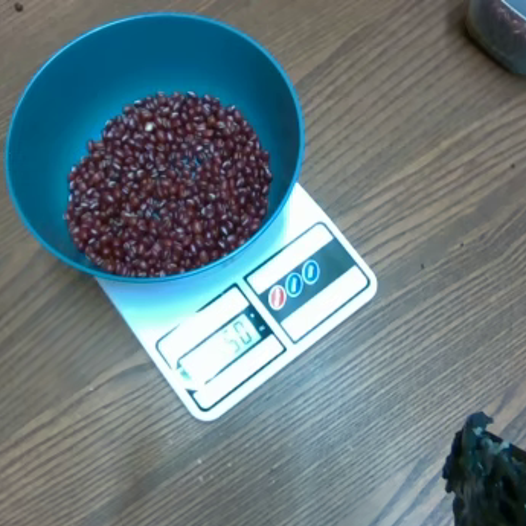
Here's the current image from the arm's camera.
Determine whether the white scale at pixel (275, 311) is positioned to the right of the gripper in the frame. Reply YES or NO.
YES
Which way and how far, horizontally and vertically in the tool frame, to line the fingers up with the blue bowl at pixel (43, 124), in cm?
10.9 cm to the left; 2.2 cm up
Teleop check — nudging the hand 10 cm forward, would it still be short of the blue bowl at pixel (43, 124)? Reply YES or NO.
YES
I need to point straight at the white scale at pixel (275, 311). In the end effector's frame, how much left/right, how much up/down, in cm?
3.6 cm to the right; 9.5 cm down
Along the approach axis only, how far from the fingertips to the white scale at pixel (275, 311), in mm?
215 mm
